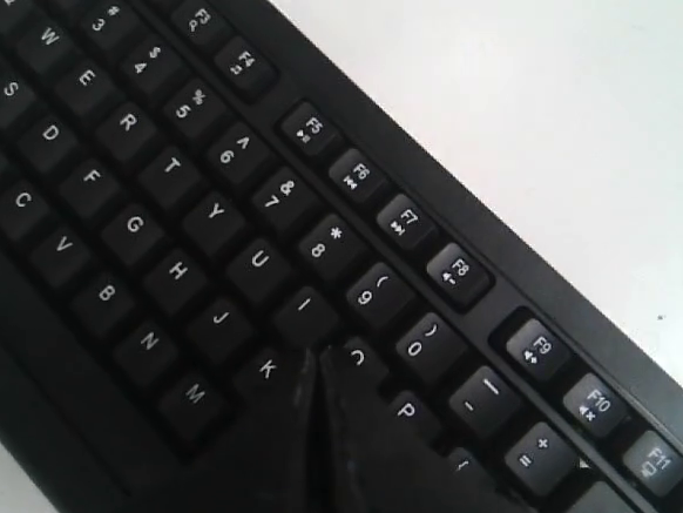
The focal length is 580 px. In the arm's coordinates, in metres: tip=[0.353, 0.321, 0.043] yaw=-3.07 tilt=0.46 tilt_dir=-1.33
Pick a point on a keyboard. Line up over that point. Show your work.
Keyboard: at (175, 202)
Going straight down, the gripper lands at: (322, 397)
Offset right in the picture: about -0.042 m
Offset up in the picture: about 0.054 m
Picture right, in the arm's axes = (cos(yaw), sin(yaw)) = (cos(-3.07), sin(-3.07)) = (-0.997, -0.072)
Picture up, in the arm's axes = (-sin(yaw), cos(yaw)) = (0.072, -0.997)
Move = offset right * picture right + offset up * picture up = -0.042 * (-0.997, -0.072) + 0.054 * (0.072, -0.997) = (0.046, -0.051) m
Target = tip + move = (0.353, 0.321) + (0.046, -0.051) = (0.399, 0.270) m
Distance to move = sqrt(0.046^2 + (-0.051)^2) = 0.069 m
Already lined up (within 0.02 m)? 0.069 >= 0.02, so no
